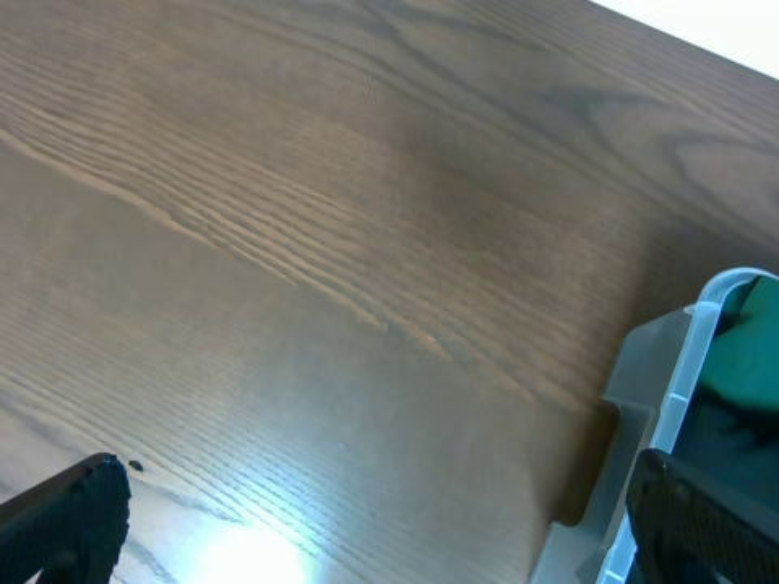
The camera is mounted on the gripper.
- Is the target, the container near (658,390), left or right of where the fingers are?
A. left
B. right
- B. right
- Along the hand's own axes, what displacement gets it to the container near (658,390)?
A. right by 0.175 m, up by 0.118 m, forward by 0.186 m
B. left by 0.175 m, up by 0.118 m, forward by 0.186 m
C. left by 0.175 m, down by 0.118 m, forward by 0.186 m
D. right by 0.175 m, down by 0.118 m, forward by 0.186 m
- D. right by 0.175 m, down by 0.118 m, forward by 0.186 m
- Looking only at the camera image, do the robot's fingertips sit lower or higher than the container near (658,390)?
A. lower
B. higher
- A. lower
